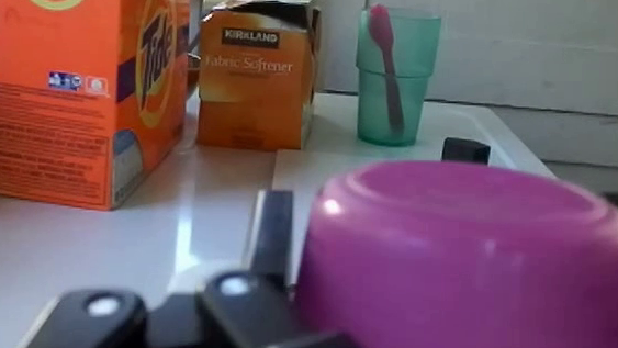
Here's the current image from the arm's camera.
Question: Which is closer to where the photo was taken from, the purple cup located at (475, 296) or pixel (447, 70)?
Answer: purple cup located at (475, 296)

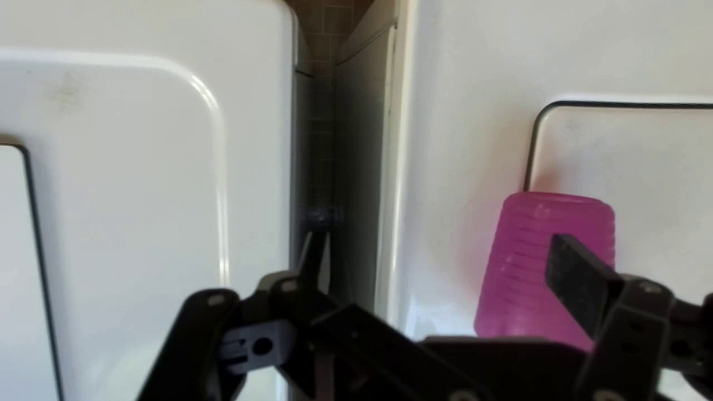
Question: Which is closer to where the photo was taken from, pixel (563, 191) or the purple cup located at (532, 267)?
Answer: purple cup located at (532, 267)

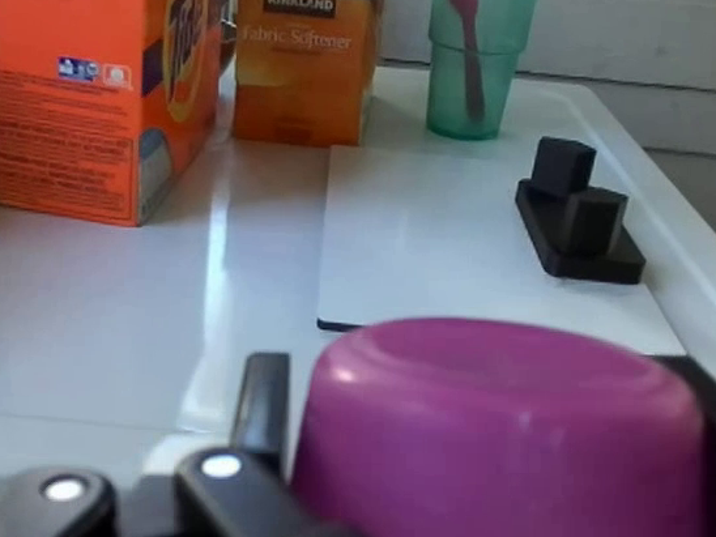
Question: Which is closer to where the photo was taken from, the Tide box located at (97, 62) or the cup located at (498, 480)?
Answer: cup

